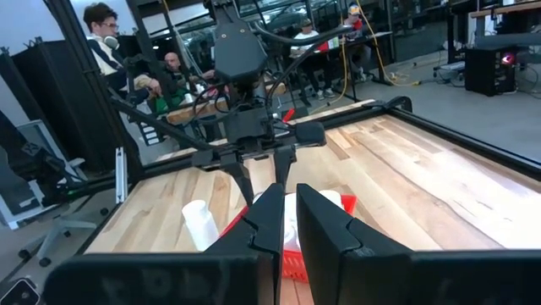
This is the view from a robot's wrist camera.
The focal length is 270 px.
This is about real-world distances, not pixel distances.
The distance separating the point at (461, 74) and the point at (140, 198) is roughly 15.3 feet.
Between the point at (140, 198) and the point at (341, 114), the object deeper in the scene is the point at (341, 114).
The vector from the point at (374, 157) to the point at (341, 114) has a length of 0.9 feet.
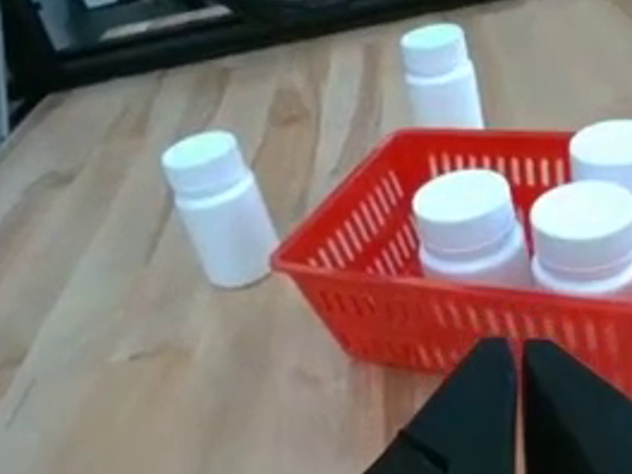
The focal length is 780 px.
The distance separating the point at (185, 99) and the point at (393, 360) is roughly 1.4 feet.
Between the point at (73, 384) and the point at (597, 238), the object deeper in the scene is the point at (73, 384).
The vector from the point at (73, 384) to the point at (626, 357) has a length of 0.8 feet.
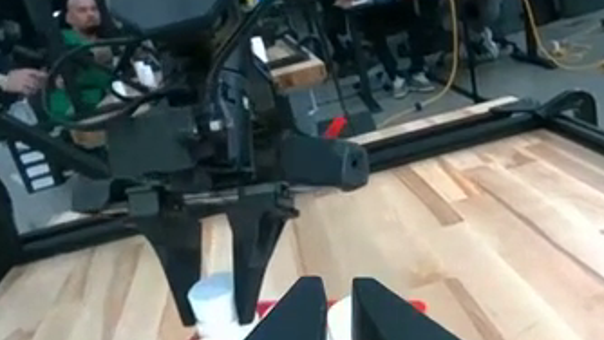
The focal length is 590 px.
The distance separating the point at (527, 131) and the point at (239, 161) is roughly 1.8 feet.
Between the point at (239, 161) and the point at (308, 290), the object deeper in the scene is the point at (239, 161).
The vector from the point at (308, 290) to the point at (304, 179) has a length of 0.8 feet.
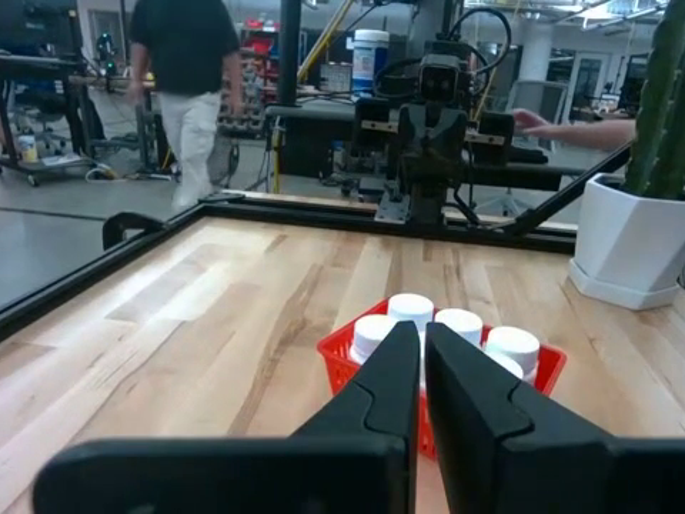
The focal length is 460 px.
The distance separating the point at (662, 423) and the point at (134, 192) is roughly 11.0 feet.
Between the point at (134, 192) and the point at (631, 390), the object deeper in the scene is the point at (134, 192).
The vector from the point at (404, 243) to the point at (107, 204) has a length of 9.3 feet.
